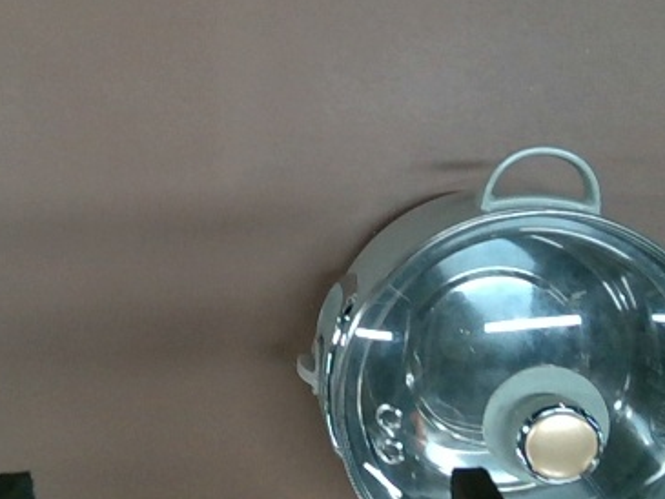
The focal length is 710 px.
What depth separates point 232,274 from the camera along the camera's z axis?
0.552m

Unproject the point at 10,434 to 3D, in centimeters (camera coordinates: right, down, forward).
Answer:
(-26.6, 15.3, 57.0)

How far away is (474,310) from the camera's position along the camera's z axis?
528mm

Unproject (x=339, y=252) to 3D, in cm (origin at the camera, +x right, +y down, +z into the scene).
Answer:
(0.5, 0.2, 55.0)

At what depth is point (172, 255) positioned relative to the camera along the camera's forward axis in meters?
0.550

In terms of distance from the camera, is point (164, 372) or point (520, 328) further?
point (164, 372)

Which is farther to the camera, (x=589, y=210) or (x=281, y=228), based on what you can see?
(x=281, y=228)

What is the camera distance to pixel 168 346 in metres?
0.560

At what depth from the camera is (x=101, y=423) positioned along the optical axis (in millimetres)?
569

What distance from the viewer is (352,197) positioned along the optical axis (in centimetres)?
54.4

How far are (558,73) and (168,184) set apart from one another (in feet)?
1.008

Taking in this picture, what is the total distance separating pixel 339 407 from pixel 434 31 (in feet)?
0.931

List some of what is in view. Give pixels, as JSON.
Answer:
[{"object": "glass lid", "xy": [532, 388]}]

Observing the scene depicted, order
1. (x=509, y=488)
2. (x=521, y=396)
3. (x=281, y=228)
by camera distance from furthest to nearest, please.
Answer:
(x=281, y=228) > (x=509, y=488) > (x=521, y=396)

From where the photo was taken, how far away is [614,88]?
1.751 ft

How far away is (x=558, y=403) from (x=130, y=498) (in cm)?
36.7

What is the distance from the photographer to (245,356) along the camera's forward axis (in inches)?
22.10

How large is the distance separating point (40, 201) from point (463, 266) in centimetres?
32.9
